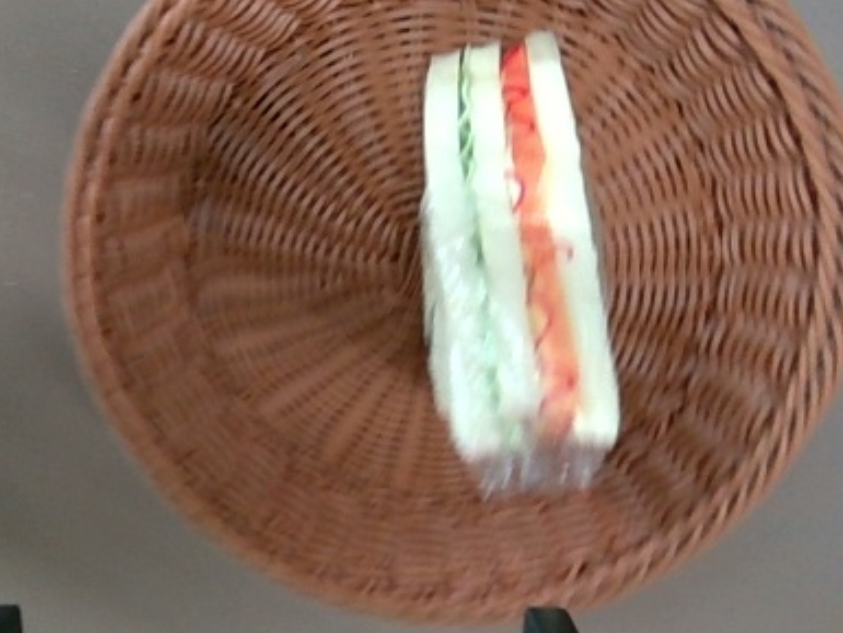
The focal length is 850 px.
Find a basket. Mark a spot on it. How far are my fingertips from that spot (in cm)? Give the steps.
Where the fingertips would meet: pixel (280, 621), depth: about 16.3 cm
Basket: pixel (209, 250), depth: about 36.7 cm
Ahead = object depth - fingertip depth = 36.7 - 16.3 = 20.4 cm
Right of the fingertips: about -4.6 cm
Down from the fingertips: about -9.5 cm
Straight-line distance = sqrt(ahead^2 + right^2 + down^2) = sqrt(20.4^2 + (-4.6)^2 + (-9.5)^2) = 23.0 cm
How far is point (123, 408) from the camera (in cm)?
35.1
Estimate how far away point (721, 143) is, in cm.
31.7
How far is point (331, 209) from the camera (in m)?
0.351
